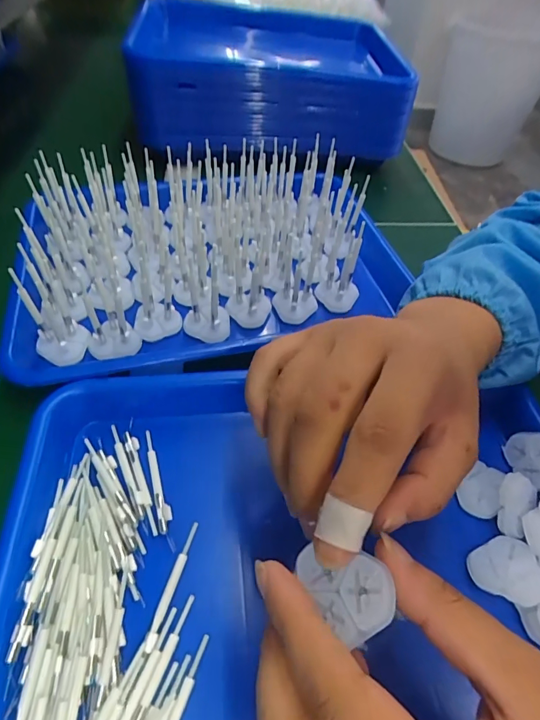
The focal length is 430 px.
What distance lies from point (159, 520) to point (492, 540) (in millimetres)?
192

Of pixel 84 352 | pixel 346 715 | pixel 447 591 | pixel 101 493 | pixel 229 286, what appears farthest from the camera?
pixel 229 286

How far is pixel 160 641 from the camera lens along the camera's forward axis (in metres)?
0.21

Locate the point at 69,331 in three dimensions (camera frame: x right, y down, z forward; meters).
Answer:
(-0.152, -0.022, 0.325)

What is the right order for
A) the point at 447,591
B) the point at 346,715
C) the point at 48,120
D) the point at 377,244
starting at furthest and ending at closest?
the point at 48,120
the point at 377,244
the point at 447,591
the point at 346,715

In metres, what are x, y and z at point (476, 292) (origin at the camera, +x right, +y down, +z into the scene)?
(0.130, -0.043, 0.271)

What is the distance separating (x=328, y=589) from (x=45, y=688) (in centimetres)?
13.6

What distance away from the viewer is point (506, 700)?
0.436 feet

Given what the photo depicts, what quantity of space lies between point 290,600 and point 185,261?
30.8 cm

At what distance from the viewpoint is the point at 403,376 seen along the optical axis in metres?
0.17

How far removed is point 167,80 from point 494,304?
0.41m

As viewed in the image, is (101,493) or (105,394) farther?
(105,394)

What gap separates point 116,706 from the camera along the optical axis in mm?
191

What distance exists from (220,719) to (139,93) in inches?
22.42

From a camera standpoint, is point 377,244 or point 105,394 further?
point 377,244

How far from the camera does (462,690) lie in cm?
14.9

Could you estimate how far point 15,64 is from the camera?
0.73 meters

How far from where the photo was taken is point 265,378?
0.22 m

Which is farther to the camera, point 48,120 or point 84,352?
point 48,120

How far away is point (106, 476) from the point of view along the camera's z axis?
26.2 centimetres

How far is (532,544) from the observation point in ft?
0.79

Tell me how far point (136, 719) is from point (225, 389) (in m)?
0.18

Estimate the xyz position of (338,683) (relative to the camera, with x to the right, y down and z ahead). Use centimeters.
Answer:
(2.0, 9.4, 12.7)
